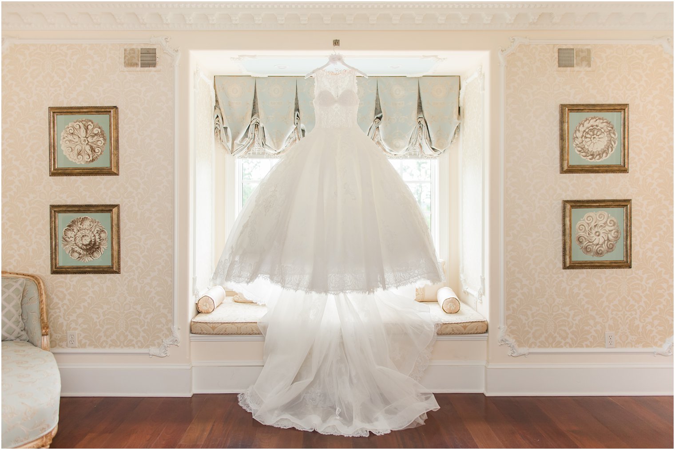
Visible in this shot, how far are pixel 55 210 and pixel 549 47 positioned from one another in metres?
3.94

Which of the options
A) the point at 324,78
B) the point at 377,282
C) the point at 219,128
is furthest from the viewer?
the point at 219,128

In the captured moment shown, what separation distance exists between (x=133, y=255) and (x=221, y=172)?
4.11ft

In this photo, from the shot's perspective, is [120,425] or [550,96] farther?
[550,96]

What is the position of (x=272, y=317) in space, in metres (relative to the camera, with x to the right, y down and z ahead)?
(-0.46, 0.65, 3.07)

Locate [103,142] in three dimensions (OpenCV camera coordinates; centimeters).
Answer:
(-178, -63, 329)

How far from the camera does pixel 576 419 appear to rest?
2.92 meters

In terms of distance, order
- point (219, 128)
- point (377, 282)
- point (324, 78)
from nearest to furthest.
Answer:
point (377, 282) < point (324, 78) < point (219, 128)

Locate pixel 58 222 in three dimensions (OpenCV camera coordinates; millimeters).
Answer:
(-2110, -18, 3285)

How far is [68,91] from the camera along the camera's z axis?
3.29m

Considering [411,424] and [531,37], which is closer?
[411,424]

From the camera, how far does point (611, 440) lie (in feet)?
8.68

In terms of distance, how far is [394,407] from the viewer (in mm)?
2844

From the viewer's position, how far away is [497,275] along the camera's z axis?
334 cm

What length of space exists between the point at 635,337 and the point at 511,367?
1.00m

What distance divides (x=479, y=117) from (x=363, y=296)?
1.78 metres

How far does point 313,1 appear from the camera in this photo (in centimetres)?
306

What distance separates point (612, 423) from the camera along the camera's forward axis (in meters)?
2.87

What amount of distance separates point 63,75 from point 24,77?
0.30 m

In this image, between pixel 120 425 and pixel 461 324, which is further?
pixel 461 324

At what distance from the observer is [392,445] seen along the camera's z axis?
8.38ft

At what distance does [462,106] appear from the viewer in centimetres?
400

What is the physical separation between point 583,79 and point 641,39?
538mm
